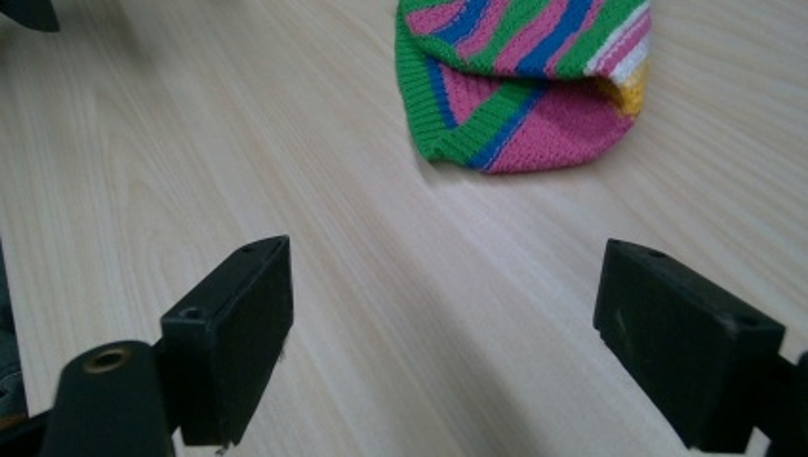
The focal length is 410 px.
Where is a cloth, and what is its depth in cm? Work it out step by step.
Position in the image: (534, 80)
Edge pixels: (401, 86), (643, 86)
Size in pixels = 643 - 401 = 242 px
True size ~ 11.5 cm
Depth = focal length * true size / size in pixels = 410 * 11.5 / 242 = 19.5 cm
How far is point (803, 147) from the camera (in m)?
0.178
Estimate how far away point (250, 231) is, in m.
0.198
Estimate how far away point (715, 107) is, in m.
0.193
